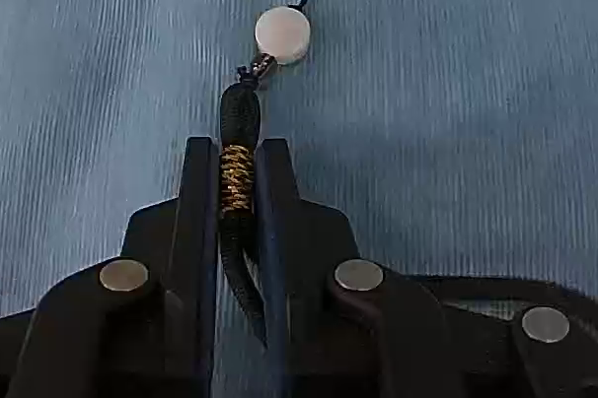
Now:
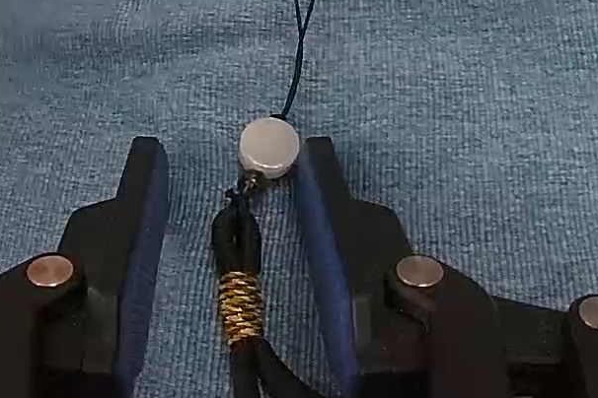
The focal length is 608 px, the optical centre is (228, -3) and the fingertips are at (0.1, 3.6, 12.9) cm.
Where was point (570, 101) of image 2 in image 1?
[577, 23]
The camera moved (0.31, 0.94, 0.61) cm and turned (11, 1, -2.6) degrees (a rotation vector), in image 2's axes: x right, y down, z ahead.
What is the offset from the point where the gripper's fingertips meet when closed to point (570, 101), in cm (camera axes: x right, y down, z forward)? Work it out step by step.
Same point in image 1: (577, 23)
Lens distortion: too large to triangulate
Depth ≈ 11.0 cm
Right of the camera ≈ 7.1 cm
Down from the camera ≈ 2.2 cm
Offset = (right, down, depth) − fingertips = (7.1, 2.2, 11.0) − (0.1, 3.6, 12.9) = (7.0, -1.4, -1.9) cm
Between the fingers? no
